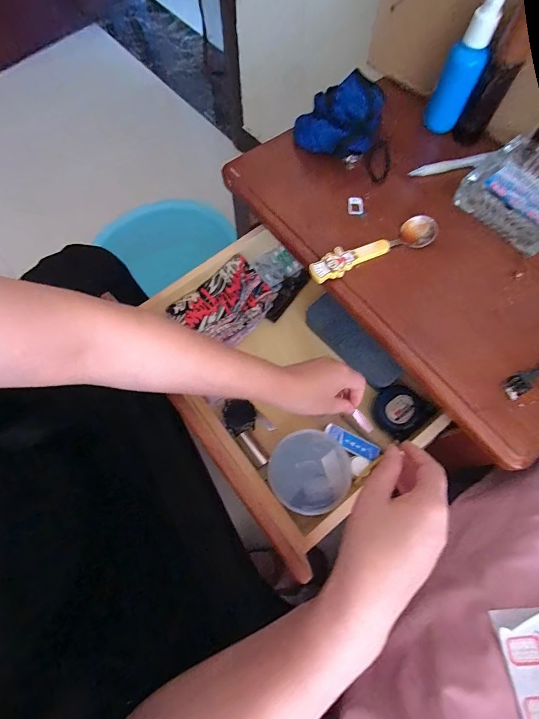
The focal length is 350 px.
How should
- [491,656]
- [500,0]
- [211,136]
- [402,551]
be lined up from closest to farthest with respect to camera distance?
[402,551]
[491,656]
[500,0]
[211,136]

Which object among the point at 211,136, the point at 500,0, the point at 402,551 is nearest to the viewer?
the point at 402,551

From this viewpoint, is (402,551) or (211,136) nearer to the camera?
(402,551)

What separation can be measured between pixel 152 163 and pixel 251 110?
446 millimetres

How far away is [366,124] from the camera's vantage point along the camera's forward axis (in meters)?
0.431

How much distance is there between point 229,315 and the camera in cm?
50.3

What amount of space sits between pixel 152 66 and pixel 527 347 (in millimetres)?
1625

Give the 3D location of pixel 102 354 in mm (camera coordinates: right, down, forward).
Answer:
(-134, -4, 277)

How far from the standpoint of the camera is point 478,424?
34.7 centimetres

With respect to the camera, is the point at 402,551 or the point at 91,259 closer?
the point at 402,551

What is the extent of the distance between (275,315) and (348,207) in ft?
0.606

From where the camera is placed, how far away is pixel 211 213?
0.889 m

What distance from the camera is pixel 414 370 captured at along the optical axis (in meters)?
0.365

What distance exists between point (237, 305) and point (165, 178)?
1.050m

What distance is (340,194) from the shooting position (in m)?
0.441

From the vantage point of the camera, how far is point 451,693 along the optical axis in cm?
29.9

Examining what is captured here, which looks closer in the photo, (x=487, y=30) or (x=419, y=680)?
(x=419, y=680)

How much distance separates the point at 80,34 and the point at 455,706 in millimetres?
2081

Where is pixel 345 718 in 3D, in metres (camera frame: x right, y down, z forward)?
(0.068, 0.323, 0.316)

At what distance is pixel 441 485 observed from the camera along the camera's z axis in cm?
26.3

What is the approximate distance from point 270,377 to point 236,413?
146mm

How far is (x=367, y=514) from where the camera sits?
24.6cm

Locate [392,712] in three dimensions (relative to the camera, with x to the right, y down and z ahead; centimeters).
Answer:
(10.8, 31.1, 31.0)
